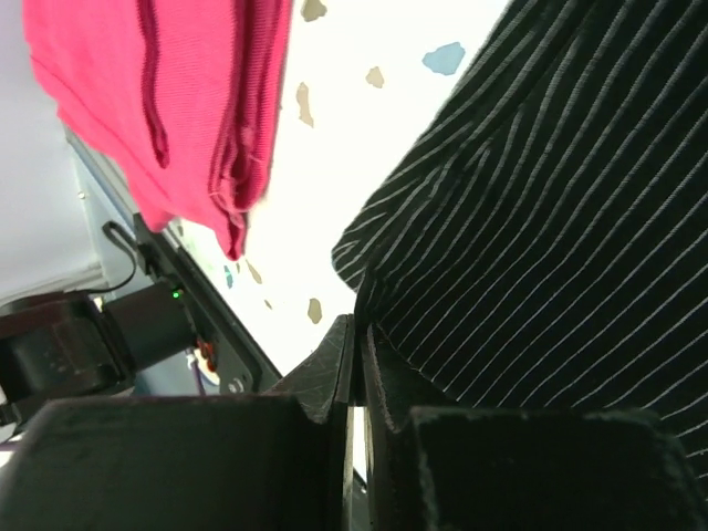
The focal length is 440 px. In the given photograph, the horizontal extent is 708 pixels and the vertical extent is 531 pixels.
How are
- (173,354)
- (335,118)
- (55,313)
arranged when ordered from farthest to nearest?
(173,354), (55,313), (335,118)

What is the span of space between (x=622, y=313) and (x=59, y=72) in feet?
1.319

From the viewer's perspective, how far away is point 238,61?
0.178 metres

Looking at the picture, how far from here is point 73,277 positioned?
2.112ft

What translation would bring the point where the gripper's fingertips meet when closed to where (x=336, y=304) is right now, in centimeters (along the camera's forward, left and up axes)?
(7.2, 1.2, 0.1)

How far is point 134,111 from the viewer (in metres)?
0.235

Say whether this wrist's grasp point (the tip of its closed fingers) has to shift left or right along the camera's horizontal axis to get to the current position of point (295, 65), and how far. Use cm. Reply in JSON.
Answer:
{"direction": "left", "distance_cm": 2.6}

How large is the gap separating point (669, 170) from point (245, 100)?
16.7cm

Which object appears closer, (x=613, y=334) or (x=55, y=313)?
(x=613, y=334)

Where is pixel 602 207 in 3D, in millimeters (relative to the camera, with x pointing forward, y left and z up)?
(110, -61, 17)

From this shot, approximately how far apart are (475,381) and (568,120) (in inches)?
3.58

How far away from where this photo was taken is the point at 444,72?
0.426 ft

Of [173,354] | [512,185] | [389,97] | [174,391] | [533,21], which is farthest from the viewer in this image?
[174,391]

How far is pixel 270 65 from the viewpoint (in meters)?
0.183

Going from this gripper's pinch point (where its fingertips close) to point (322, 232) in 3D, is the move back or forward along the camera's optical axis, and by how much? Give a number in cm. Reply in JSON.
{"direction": "forward", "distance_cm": 5.7}

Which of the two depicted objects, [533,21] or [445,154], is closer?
[533,21]

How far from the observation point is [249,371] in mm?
322

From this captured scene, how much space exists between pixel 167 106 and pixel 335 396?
0.628 ft

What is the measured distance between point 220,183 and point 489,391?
0.519ft

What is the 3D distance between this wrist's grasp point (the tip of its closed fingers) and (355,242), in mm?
39

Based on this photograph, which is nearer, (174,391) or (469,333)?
(469,333)

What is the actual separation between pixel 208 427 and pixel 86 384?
1.040 feet

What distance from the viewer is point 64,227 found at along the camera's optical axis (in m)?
0.581

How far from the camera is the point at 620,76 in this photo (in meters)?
0.097

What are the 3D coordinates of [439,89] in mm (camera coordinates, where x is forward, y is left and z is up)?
(133, -24, 56)

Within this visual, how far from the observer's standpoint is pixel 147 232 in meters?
0.382

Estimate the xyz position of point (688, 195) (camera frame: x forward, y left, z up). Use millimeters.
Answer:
(97, -74, 17)
